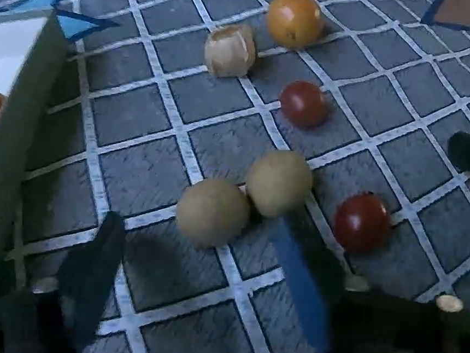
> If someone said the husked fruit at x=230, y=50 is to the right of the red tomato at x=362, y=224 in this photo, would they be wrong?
yes
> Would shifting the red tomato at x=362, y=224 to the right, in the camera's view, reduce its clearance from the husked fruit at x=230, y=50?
no
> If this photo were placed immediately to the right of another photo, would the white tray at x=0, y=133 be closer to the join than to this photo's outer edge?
yes
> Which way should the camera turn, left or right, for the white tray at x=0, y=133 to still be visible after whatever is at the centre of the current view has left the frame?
left
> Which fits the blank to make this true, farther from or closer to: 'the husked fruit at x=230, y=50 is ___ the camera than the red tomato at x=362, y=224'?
farther from
